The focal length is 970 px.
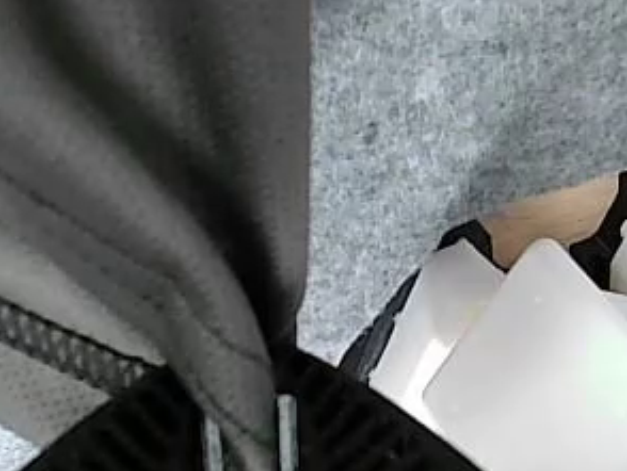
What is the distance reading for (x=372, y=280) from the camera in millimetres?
196

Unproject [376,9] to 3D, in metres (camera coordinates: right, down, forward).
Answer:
(0.011, -0.039, 0.167)

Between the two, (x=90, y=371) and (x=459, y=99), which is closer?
(x=90, y=371)

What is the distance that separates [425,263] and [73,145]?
0.094m

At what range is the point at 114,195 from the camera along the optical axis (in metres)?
0.123

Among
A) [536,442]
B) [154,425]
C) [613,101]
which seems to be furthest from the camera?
[613,101]

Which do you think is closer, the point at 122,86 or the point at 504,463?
the point at 122,86

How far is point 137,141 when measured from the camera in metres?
0.128

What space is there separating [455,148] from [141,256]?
0.264 feet

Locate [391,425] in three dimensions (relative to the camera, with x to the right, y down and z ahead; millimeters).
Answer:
(9, 22, 114)

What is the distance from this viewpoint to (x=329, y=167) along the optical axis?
0.180 m

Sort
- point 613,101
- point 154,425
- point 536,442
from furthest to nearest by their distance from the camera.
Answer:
1. point 613,101
2. point 536,442
3. point 154,425

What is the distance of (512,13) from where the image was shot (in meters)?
0.176

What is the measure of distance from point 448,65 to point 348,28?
0.022 m

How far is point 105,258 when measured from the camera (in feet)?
0.417

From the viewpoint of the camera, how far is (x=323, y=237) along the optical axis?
18.8 centimetres

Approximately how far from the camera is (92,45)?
12.4cm

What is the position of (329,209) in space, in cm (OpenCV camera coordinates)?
(0.3, -0.5, 18.5)

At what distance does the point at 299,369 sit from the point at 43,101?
1.91 inches

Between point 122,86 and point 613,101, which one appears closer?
point 122,86

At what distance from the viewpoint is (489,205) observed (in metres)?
0.196

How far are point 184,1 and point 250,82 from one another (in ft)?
0.045
